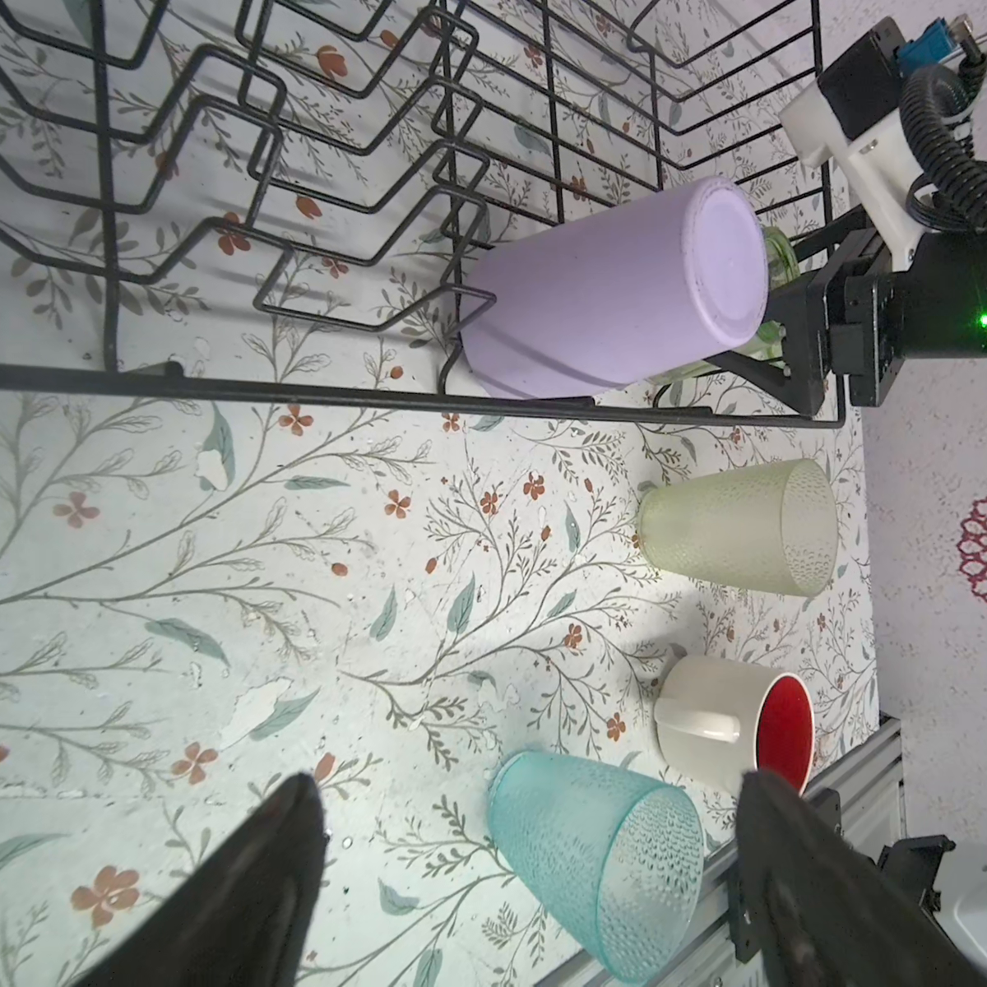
Of the dish rack at (527, 94) and the lilac tumbler at (625, 293), the object located farther from the end-effector's fingertips is the dish rack.
Vertical direction of the frosted tumbler at (598, 834) from the dish rack at (527, 94) in the frame: down
the frosted tumbler at (598, 834) is the destination; in depth from the camera, the dish rack at (527, 94) goes closer
The frosted tumbler at (598, 834) is out of line with the gripper, and to fix that it must be moved in the image to the left.
